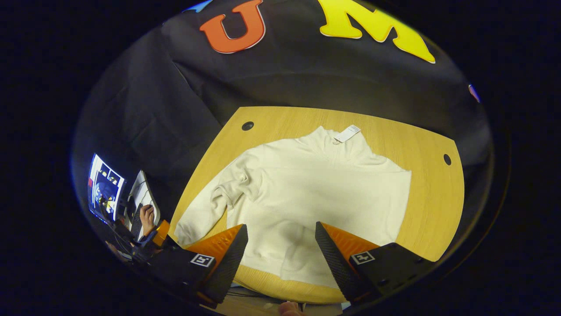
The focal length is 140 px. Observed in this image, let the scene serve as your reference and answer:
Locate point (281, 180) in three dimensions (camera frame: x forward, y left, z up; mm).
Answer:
(389, 0, -59)

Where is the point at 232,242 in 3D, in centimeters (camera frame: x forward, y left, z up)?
(9.9, 4.4, -8.1)

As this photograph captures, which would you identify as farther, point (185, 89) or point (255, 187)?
point (185, 89)

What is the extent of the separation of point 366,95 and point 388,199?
39.3 cm

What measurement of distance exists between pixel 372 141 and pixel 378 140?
0.029 metres

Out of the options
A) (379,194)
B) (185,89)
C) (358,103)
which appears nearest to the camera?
(379,194)

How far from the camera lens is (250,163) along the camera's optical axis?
0.438 meters

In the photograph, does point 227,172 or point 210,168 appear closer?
point 227,172

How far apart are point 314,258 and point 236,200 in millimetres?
274

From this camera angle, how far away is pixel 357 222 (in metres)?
0.275

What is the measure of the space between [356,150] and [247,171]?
34.7cm

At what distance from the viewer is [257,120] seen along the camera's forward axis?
0.595 meters

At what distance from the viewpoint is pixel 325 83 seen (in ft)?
1.322

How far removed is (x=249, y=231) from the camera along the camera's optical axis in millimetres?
318

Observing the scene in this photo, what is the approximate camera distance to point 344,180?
1.145 ft

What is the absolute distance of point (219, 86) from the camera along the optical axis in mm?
555

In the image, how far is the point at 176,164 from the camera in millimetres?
804

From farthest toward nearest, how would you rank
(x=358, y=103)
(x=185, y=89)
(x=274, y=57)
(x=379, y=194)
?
(x=185, y=89), (x=358, y=103), (x=274, y=57), (x=379, y=194)

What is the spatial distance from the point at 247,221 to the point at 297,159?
0.250 m

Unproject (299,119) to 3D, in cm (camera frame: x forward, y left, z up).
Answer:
(53.6, -7.3, 19.1)

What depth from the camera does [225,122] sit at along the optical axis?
0.851 meters

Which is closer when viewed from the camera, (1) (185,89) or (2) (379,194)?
(2) (379,194)

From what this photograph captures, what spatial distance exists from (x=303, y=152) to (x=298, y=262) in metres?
0.352
